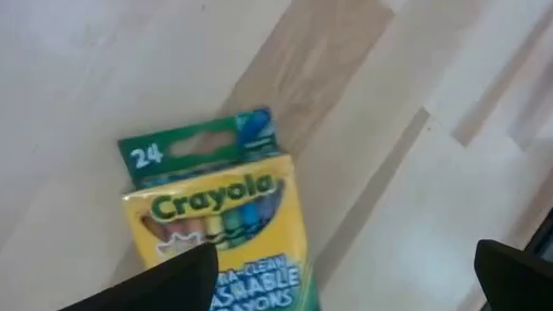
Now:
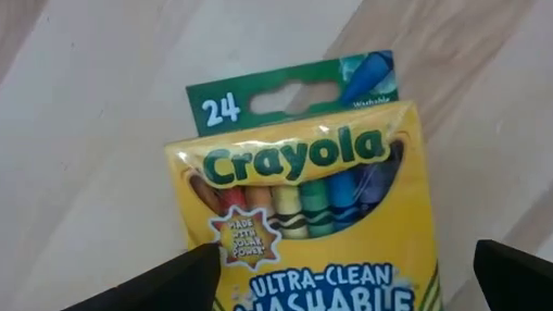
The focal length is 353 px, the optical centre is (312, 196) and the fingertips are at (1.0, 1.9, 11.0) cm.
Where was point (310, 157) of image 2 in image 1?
[227, 194]
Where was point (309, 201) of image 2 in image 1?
[228, 223]
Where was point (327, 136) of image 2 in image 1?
[237, 180]
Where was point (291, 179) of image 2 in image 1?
[216, 210]
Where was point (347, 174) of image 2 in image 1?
[252, 202]
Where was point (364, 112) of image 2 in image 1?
[260, 163]
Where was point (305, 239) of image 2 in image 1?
[228, 249]
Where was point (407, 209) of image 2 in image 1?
[287, 216]
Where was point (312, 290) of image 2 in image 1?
[236, 282]
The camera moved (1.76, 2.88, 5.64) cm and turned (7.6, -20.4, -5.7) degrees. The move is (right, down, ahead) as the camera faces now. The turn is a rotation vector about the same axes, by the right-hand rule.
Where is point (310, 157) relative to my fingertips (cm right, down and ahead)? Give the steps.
Match in image 1: (227, 194)
Lens distortion: small
With the camera's turn undone = (227, 194) rotated by (-7.6, 20.4, 5.7) degrees = (353, 239)
Shift in y = 239 − 157 = 82 px
Pixels from centre = 239 − 196 = 43 px
Depth = (focal length × move down − pixels from centre × move ahead) / shift = (353 × 2.88 − 43 × 5.64) / 82 = (1016.64 − 242.52) / 82 = 774.12 / 82 = 9.4 cm
Right of the camera = (x − centre x) × depth / focal length = (310 − 312) × 9.4 / 353 = -0.1 cm
Down from the camera = (y − centre y) × depth / focal length = (157 − 196) × 9.4 / 353 = -1.0 cm
Offset = (right, down, depth) − fingertips = (-0.1, -1.0, 9.4) − (1.0, 1.9, 11.0) = (-1.1, -2.9, -1.6) cm
Between the fingers? no
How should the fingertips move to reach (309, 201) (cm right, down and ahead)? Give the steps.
Match in image 1: (228, 223)
Lens distortion: small
With the camera's turn undone = (228, 223) rotated by (-7.6, 20.4, 5.7) degrees = (350, 268)
Shift in y = 268 − 201 = 67 px
Pixels from centre = 268 − 196 = 72 px
Depth = (focal length × move down − pixels from centre × move ahead) / shift = (353 × 2.88 − 72 × 5.64) / 67 = (1016.64 − 406.08) / 67 = 610.56 / 67 = 9.1 cm
Right of the camera = (x − centre x) × depth / focal length = (309 − 312) × 9.1 / 353 = -0.1 cm
Down from the camera = (y − centre y) × depth / focal length = (201 − 196) × 9.1 / 353 = 0.1 cm
Offset = (right, down, depth) − fingertips = (-0.1, 0.1, 9.1) − (1.0, 1.9, 11.0) = (-1.1, -1.8, -1.9) cm
Between the fingers? no
